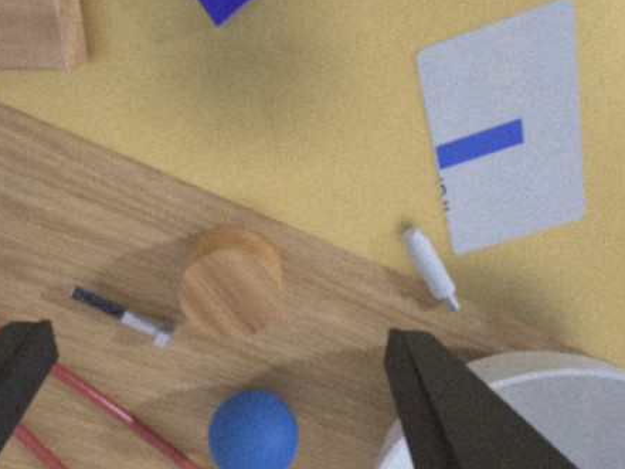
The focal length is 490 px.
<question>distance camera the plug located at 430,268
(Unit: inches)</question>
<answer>About 8 inches</answer>
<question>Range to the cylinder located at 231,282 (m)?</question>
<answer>About 0.19 meters</answer>
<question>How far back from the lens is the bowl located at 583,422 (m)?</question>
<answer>About 0.25 meters</answer>
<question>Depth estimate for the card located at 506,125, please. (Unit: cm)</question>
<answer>About 20 centimeters</answer>
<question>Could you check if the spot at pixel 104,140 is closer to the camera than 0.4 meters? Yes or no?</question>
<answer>Yes</answer>
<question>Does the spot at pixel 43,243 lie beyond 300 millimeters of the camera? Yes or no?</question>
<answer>No</answer>
